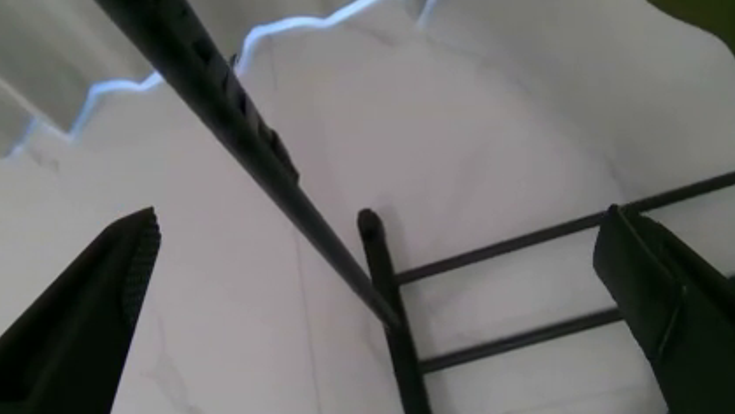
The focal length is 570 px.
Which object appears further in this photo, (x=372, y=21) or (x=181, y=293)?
(x=372, y=21)

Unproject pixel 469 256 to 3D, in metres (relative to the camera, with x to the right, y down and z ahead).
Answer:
(0.155, 0.078, 0.885)

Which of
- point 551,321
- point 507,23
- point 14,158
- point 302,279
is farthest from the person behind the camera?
point 14,158

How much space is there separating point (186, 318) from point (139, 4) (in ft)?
2.502

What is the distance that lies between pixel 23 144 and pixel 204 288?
2.064ft

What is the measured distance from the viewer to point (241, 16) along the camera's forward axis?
3.710ft

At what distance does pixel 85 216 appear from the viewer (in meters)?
1.115

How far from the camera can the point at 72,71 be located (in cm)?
117.2

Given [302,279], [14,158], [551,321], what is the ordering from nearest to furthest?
[551,321]
[302,279]
[14,158]

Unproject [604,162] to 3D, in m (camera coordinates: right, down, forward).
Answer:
(0.366, -0.068, 0.910)

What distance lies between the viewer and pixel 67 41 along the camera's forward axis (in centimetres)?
110.3

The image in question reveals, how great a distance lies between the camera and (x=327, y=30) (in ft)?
3.854

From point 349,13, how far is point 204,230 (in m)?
0.527

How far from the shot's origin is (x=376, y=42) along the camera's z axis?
1130mm

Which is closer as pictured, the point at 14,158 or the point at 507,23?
the point at 507,23

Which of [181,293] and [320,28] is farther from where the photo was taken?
[320,28]

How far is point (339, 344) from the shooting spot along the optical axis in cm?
87.5

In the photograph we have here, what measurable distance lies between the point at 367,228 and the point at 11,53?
2.538 ft

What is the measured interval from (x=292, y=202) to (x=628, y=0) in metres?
0.844

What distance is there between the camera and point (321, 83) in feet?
3.669

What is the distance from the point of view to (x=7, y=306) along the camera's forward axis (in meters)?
1.057

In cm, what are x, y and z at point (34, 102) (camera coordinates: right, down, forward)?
(-68.4, -21.5, 113.1)

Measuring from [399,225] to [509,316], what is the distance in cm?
22.9
